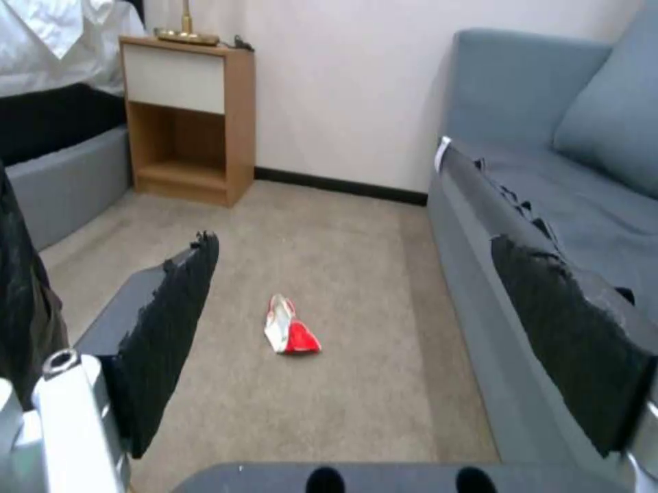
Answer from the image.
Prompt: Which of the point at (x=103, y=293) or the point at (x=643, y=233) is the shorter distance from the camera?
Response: The point at (x=643, y=233) sits closer.

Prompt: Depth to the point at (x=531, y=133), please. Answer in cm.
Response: Its depth is about 123.5 centimetres.

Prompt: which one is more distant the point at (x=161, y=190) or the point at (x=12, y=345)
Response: I'd go with the point at (x=161, y=190).

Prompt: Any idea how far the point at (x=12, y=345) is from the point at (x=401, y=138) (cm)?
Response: My estimate is 142.5 centimetres.

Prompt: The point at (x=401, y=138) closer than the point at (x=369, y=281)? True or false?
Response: false

